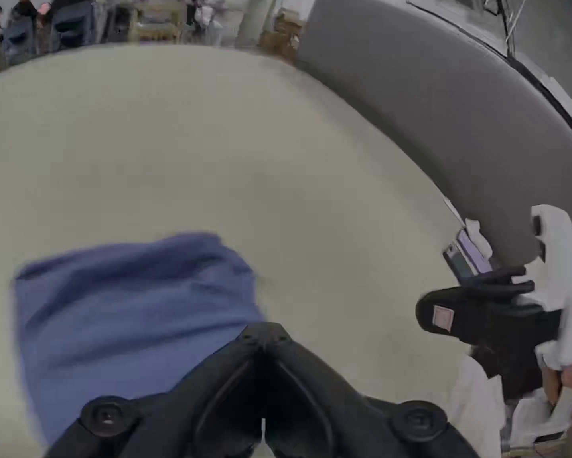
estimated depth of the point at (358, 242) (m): 0.353
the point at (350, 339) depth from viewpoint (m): 0.245
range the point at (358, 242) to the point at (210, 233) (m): 0.227
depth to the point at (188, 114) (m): 0.391
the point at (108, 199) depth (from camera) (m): 0.223
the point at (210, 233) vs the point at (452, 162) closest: point at (210, 233)
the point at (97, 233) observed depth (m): 0.196
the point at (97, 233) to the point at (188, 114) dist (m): 0.308
